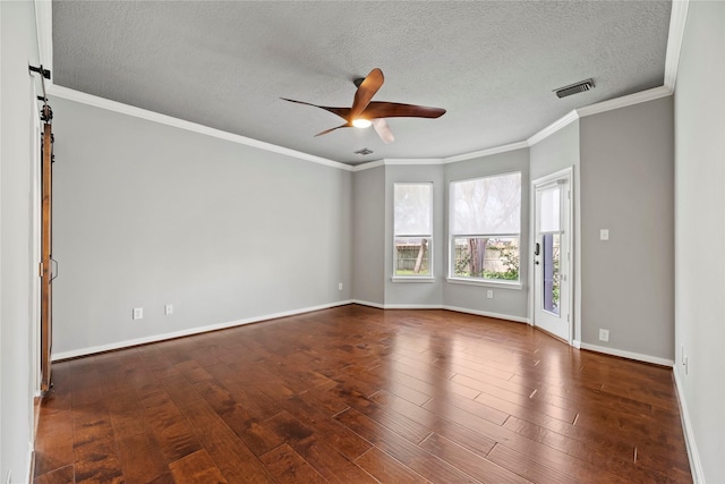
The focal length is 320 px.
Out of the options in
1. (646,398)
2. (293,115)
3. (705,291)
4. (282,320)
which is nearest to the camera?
(705,291)

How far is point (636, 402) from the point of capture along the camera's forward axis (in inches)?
92.8

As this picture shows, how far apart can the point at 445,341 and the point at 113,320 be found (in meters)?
3.73

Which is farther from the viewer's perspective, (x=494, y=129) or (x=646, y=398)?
(x=494, y=129)

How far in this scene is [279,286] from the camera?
5027 millimetres

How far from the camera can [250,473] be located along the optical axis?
1635 mm

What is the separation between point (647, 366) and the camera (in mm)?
3072

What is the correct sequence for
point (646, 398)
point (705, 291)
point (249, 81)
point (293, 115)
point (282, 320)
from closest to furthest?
point (705, 291) < point (646, 398) < point (249, 81) < point (293, 115) < point (282, 320)

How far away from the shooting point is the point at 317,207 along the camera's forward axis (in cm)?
565

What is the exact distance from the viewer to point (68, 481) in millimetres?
1571

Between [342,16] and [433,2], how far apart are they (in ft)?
1.97

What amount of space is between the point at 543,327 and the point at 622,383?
168 centimetres

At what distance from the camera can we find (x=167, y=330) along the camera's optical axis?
12.5 ft

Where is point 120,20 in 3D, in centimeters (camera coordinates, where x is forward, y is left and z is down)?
(220, 169, -154)

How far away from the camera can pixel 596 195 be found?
3.50m

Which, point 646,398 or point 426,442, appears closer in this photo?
point 426,442

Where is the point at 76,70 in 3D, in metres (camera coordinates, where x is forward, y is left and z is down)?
(2.79, 2.53, -1.51)

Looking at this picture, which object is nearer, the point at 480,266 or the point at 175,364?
the point at 175,364

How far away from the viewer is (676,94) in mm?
2760

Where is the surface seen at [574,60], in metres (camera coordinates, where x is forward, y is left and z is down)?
(2.64, -1.77, -1.51)

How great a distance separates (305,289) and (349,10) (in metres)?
4.17

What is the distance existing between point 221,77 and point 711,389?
3.90 metres

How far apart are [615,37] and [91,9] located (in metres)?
3.68
